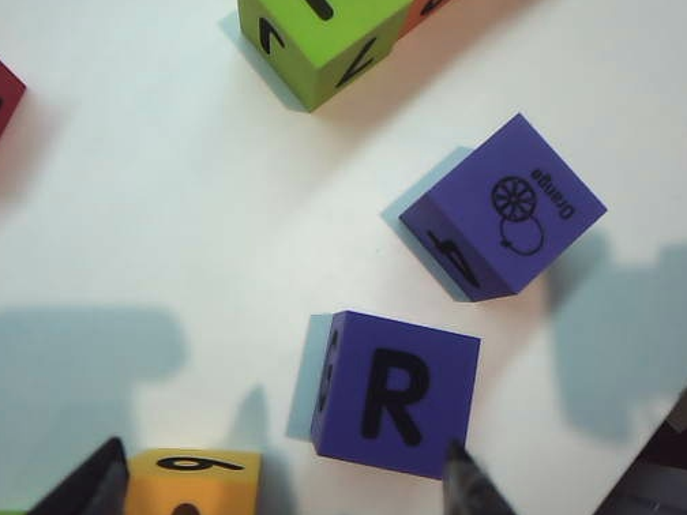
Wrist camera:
yellow block pixel: (190, 502)
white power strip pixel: white power strip not visible
